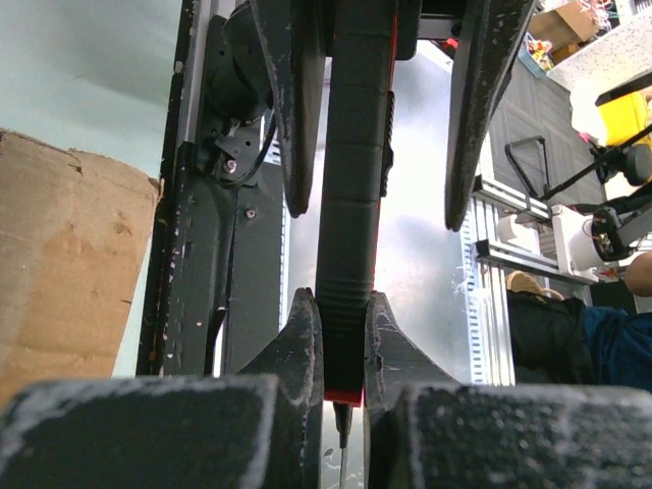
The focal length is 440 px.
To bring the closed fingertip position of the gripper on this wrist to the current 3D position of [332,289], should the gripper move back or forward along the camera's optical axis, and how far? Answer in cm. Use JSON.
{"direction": "back", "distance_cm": 2.3}

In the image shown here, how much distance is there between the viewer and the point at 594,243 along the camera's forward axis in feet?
2.93

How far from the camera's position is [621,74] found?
3428 mm

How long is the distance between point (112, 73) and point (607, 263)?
968 mm

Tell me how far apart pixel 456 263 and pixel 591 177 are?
320.5 centimetres

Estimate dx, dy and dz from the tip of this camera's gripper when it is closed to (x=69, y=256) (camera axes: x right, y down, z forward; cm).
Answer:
(-11.3, -1.3, 3.8)

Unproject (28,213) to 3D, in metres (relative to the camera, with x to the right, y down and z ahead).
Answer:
(-0.115, -0.012, 0.176)

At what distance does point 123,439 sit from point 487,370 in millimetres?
740

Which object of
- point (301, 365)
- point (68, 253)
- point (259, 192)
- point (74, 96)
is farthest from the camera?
point (259, 192)

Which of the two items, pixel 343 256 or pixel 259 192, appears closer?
pixel 343 256

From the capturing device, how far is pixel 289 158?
0.14 meters

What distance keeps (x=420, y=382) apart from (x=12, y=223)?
16.9 cm

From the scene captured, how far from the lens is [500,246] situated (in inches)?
29.96

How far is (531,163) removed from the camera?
2794 millimetres

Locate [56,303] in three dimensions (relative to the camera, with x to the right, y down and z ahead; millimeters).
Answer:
(-107, 23, 181)

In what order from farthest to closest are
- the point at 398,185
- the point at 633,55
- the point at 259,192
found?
the point at 633,55
the point at 398,185
the point at 259,192

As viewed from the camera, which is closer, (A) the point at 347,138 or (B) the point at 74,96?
(A) the point at 347,138

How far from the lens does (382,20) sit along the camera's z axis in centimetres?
12.2

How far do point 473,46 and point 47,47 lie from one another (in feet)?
1.39

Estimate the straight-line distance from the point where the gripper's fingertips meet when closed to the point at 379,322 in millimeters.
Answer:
41

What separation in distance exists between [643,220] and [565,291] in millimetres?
245

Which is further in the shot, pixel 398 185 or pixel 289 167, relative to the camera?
pixel 398 185

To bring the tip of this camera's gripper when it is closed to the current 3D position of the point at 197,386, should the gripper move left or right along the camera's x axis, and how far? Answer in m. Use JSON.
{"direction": "left", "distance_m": 0.017}

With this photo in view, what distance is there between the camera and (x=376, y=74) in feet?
0.40

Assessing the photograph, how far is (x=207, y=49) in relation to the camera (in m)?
0.50

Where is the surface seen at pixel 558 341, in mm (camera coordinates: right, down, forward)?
(467, 195, 845)

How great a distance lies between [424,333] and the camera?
625 mm
